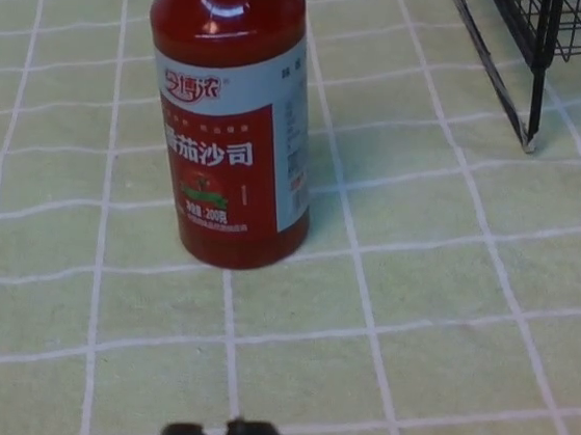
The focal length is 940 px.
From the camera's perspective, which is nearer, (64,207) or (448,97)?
(64,207)

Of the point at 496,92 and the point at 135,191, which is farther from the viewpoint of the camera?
the point at 496,92

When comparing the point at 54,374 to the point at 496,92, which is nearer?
the point at 54,374

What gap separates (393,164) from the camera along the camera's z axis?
395 millimetres

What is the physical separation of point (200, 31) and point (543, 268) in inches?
5.86

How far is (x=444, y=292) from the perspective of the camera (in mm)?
336

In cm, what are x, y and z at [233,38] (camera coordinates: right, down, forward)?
(-1.8, -5.5, 29.0)

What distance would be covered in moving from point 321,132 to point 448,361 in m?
0.14

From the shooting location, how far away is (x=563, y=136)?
1.324 ft

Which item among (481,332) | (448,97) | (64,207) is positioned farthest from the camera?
(448,97)

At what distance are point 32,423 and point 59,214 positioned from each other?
108 mm

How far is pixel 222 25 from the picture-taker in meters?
0.29

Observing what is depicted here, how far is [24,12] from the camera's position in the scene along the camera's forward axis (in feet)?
1.70

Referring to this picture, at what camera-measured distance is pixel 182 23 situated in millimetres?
292

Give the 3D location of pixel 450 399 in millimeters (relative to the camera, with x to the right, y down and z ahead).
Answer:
(50, 57, 299)

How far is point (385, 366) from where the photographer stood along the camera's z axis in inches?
12.22

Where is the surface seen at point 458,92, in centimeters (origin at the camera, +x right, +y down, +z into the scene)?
(7.5, -5.6, 43.4)

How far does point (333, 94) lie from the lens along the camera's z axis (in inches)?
17.24

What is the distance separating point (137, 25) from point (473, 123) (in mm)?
192

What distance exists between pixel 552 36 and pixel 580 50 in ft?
0.34

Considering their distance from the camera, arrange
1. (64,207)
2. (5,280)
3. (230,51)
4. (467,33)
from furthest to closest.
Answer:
(467,33) → (64,207) → (5,280) → (230,51)

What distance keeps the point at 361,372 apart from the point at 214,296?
0.205ft

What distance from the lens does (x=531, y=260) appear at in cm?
34.7
